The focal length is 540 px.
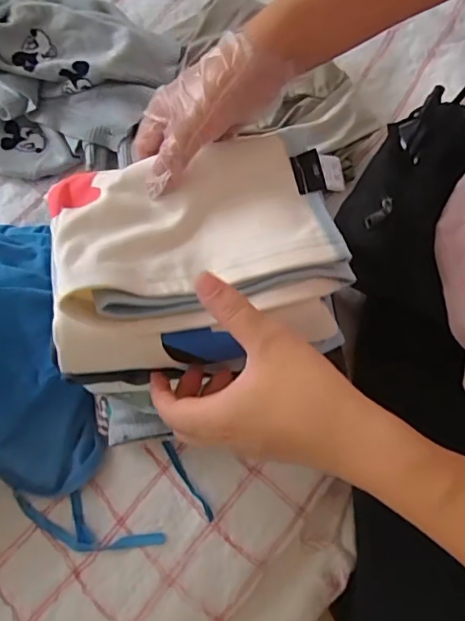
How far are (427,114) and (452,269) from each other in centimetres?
13.0

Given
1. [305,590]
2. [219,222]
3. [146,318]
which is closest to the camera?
[146,318]

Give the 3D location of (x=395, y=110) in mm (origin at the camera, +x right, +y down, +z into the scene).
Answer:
(198, -246, 646)

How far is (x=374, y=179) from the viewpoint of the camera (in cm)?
52.1

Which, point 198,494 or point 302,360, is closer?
point 302,360

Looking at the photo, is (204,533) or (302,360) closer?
(302,360)

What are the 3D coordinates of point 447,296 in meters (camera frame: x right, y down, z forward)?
(0.166, -0.013, 0.430)

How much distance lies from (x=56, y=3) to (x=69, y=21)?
0.026m

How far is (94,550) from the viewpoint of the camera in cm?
51.6

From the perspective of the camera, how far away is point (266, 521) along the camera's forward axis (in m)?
0.532

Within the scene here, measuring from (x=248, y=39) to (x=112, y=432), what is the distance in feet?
1.046

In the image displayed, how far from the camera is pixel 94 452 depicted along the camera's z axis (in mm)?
525

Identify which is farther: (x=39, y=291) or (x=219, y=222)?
(x=39, y=291)

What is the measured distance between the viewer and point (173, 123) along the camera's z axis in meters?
0.348

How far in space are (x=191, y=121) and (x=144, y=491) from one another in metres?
0.353

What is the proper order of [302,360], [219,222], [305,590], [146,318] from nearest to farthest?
[302,360]
[146,318]
[219,222]
[305,590]

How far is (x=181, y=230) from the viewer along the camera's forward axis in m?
0.352

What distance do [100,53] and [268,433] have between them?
47.1 cm

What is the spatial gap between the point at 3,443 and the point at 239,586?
0.846 ft

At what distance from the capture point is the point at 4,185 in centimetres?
60.4

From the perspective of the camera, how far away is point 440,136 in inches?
18.28

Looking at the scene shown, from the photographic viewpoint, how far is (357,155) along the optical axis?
0.618 m

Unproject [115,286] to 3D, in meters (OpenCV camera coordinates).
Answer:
(-0.067, -0.014, 0.299)
